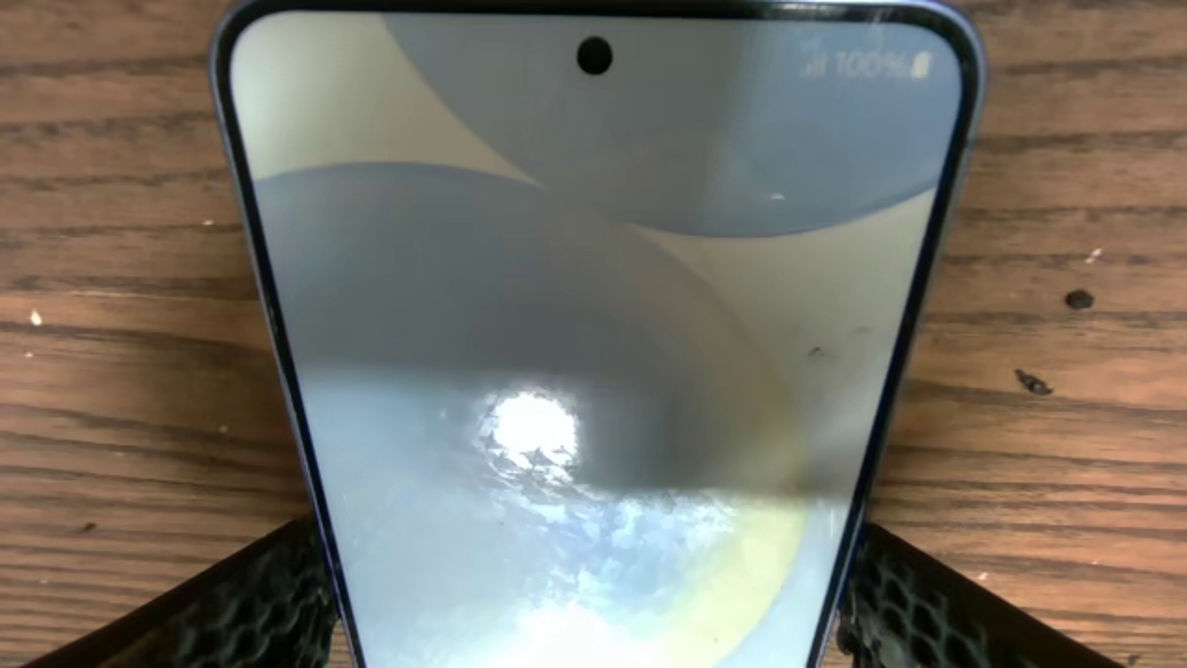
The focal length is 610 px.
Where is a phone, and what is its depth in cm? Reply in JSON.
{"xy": [596, 201], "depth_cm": 6.3}
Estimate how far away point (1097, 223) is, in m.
0.073
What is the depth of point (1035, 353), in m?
0.081
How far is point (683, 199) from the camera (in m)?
0.063
